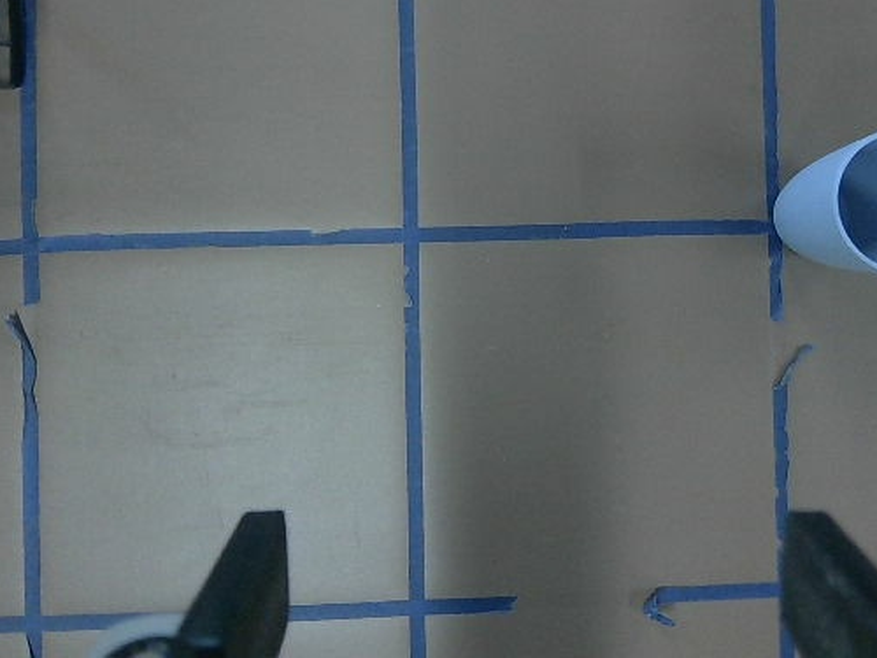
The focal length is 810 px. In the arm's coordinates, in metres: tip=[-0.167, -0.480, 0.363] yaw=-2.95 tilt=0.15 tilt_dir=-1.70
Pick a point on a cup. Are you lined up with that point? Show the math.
Cup: at (830, 223)
Where the gripper would land: (459, 350)
Offset right in the image ≈ 0.198 m
Offset up in the image ≈ 0.075 m
Image right, in the arm's axes = (cos(yaw), sin(yaw)) = (cos(-2.95), sin(-2.95)) = (-0.982, -0.190)
Image up, in the arm's axes = (-sin(yaw), cos(yaw)) = (0.190, -0.982)
Move = offset right · image right + offset up · image up = 0.198 · (-0.982, -0.190) + 0.075 · (0.190, -0.982) = (-0.180, -0.111) m
Target = tip + move = (-0.167, -0.480) + (-0.180, -0.111) = (-0.347, -0.591) m
Length of the move = √((-0.180)² + (-0.111)²) = 0.211 m
Lined up (within 0.02 m)? 0.211 ≥ 0.02, so no
